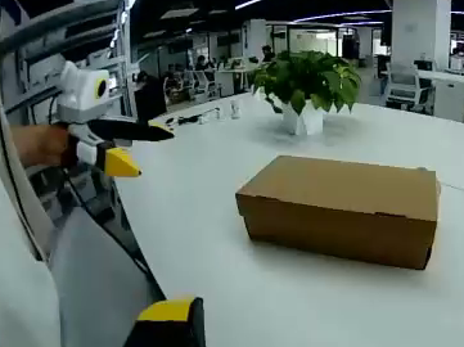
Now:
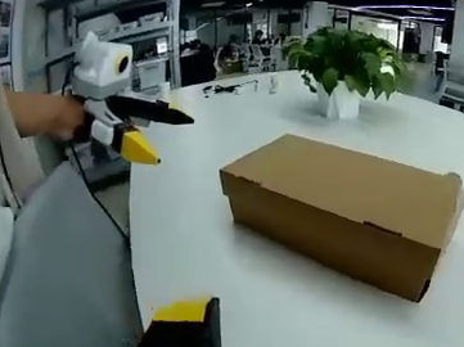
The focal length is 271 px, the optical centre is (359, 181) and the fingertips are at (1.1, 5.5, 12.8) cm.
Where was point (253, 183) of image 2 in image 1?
[270, 199]
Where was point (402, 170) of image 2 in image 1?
[388, 170]
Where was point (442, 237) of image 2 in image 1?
[435, 213]
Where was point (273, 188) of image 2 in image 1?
[289, 200]
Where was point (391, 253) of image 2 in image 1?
[395, 234]
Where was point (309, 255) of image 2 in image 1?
[323, 251]
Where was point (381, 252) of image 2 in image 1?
[387, 234]
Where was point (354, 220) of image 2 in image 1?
[366, 212]
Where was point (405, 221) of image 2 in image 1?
[403, 206]
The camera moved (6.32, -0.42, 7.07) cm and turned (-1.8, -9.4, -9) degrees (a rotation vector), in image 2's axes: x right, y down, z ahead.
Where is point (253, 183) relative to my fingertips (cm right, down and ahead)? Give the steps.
Match in image 1: (270, 199)
Lens distortion: small
With the camera's turn undone = (270, 199) rotated by (1.8, 9.4, 9) degrees = (316, 180)
Disparity in x = 316 - 253 = 63 px
Pixels from centre = 316 - 359 = -43 px
Depth = (focal length * move right - pixels from centre * move ahead) / disparity = (271 * 6.32 - (-43) * 7.07) / 63 = (1712.72 - (-304.01)) / 63 = 2016.73 / 63 = 32.0 cm
Right of the camera: about -13.1 cm
Down from the camera: about 0.2 cm
Offset = (right, down, depth) - fingertips = (-13.1, 0.2, 32.0) - (1.1, 5.5, 12.8) = (-14.2, -5.3, 19.2) cm
Would closing now pinch that exact spot? no
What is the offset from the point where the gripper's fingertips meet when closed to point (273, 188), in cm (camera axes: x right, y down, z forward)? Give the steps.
Match in image 1: (289, 200)
Lens distortion: small
With the camera's turn undone = (289, 200) rotated by (1.8, 9.4, 9) degrees = (333, 184)
Disparity in x = 333 - 273 = 60 px
Pixels from centre = 333 - 359 = -26 px
Depth = (focal length * move right - pixels from centre * move ahead) / disparity = (271 * 6.32 - (-26) * 7.07) / 60 = (1712.72 - (-183.82)) / 60 = 1896.54 / 60 = 31.6 cm
Right of the camera: about -10.4 cm
Down from the camera: about 0.8 cm
Offset = (right, down, depth) - fingertips = (-10.4, 0.8, 31.6) - (1.1, 5.5, 12.8) = (-11.5, -4.7, 18.8) cm
Would closing now pinch that exact spot? no
